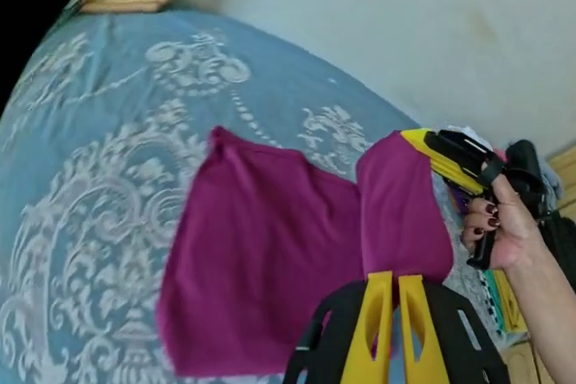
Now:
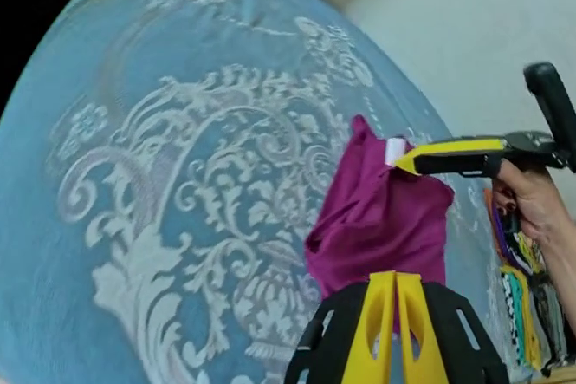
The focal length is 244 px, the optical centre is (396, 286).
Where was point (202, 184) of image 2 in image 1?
[63, 297]
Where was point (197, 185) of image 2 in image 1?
[61, 301]
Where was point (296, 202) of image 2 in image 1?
[139, 272]
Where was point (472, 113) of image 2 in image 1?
[394, 67]
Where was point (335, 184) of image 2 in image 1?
[182, 227]
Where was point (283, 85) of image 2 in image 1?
[122, 142]
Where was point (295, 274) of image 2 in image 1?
[151, 349]
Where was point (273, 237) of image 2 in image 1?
[124, 320]
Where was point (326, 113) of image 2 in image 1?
[174, 144]
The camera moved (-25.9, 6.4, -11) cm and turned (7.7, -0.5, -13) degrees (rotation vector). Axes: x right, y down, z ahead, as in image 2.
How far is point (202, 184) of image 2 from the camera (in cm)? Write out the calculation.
Same point in image 1: (63, 297)
Lens distortion: too large to triangulate
Depth ≈ 26.9 cm
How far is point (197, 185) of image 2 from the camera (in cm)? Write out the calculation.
Same point in image 1: (61, 301)
Lens distortion: too large to triangulate
Depth ≈ 26.3 cm
